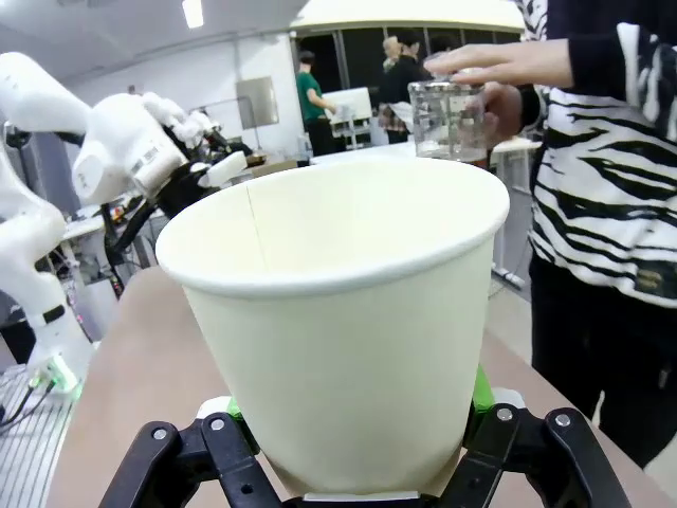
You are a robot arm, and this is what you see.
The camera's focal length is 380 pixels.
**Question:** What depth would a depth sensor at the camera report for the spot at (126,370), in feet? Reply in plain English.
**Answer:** Along the camera's viewing axis, the spot at (126,370) is 1.7 ft out.

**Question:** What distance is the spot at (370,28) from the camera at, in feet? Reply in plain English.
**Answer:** The range from the camera to the spot at (370,28) is 19.1 ft.

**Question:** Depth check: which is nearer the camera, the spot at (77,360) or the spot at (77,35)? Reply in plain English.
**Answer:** Depth-wise, of the spot at (77,360) and the spot at (77,35), the nearer is the spot at (77,360).

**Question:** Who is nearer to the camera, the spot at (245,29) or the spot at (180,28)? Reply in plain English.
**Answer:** When the spot at (245,29) and the spot at (180,28) are compared by distance to the camera, the closer is the spot at (180,28).

